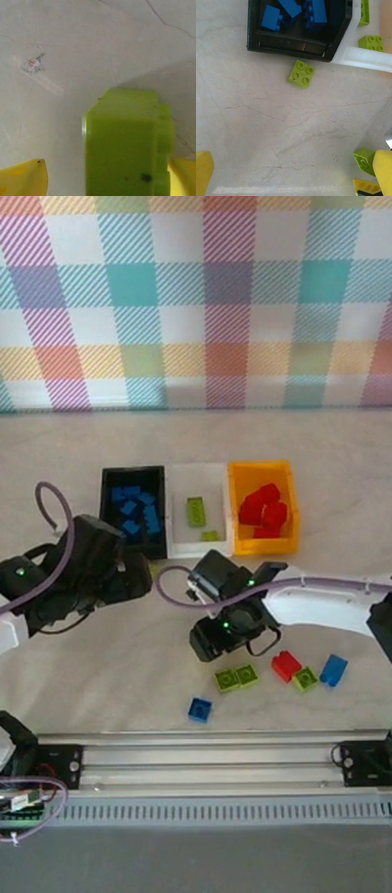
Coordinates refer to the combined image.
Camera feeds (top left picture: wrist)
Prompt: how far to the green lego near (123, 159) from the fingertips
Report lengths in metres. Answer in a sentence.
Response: From the fingertips, the distance to the green lego near (123, 159) comes to 0.034 m.

